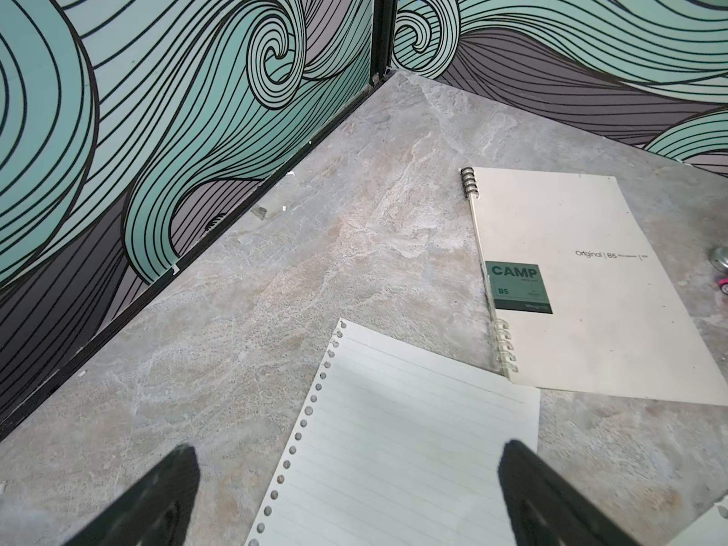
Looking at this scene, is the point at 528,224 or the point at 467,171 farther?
the point at 467,171

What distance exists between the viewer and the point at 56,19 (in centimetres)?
19.6

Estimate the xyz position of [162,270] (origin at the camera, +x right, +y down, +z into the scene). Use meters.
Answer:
(-0.243, -0.003, 0.356)

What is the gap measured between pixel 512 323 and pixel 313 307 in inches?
7.45

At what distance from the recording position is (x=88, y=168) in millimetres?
246

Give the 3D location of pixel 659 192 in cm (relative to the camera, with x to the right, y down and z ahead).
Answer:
(37.4, -9.5, 41.2)

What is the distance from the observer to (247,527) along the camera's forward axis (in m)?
0.200

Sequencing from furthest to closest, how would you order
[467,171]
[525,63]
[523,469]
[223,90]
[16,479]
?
[525,63]
[467,171]
[223,90]
[16,479]
[523,469]

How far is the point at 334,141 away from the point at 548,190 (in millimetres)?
285

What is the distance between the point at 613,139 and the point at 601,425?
44.1cm

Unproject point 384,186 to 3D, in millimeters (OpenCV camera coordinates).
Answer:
(24, -101, 390)

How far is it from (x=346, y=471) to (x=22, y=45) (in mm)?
345

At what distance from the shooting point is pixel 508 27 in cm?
48.0

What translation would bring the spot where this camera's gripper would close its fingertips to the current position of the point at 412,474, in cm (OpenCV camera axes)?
(4.0, 8.7, 13.0)

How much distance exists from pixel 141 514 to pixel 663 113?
2.172 feet

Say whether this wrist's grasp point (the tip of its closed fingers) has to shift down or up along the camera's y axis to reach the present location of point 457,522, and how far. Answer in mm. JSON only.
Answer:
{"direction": "down", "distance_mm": 109}

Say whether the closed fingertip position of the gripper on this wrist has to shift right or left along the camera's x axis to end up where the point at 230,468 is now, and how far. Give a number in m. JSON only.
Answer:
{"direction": "left", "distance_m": 0.094}

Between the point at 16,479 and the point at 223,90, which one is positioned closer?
the point at 16,479

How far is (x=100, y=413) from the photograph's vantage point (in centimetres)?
23.0

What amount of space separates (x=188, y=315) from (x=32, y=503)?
0.503ft

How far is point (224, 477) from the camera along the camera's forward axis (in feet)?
0.702

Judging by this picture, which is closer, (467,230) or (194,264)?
(194,264)

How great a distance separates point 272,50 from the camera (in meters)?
0.371

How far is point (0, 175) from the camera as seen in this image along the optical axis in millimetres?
200

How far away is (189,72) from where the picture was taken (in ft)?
0.956

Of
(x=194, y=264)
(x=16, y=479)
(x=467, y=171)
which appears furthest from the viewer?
(x=467, y=171)

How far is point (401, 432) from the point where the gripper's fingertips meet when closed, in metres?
0.162
